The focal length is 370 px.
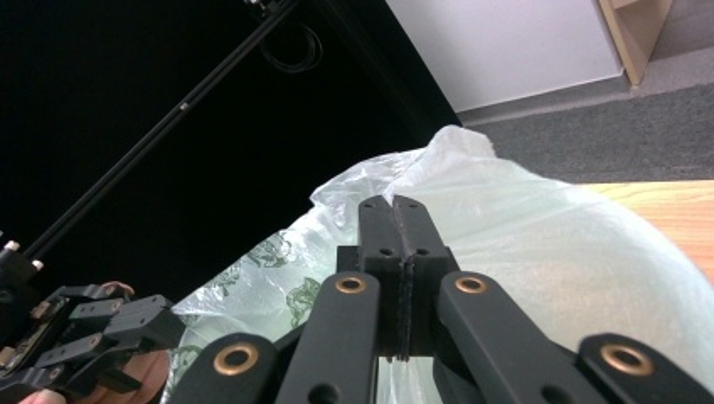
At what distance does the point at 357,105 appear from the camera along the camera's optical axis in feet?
5.360

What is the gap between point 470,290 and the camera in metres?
0.071

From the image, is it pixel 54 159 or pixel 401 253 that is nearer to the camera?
pixel 401 253

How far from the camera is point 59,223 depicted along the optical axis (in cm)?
106.0

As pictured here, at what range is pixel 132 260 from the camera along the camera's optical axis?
3.882ft

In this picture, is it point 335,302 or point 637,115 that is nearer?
point 335,302

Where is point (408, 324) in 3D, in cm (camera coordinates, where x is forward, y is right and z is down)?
(8.3, 1.2, 2.8)

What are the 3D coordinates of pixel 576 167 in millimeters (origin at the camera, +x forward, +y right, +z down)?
(1280, 775, -120)

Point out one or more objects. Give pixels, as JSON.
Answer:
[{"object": "bag", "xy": [524, 244]}]

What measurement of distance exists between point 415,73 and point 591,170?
0.771m

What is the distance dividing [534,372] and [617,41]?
5.365 feet

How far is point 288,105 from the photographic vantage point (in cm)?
145.4

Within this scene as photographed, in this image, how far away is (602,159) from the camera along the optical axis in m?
1.236

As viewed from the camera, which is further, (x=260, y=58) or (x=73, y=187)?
(x=260, y=58)

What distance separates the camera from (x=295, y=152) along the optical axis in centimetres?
148.4

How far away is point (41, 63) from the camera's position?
40.14 inches

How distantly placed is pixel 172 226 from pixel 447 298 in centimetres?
133.4

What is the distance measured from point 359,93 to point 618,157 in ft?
3.320
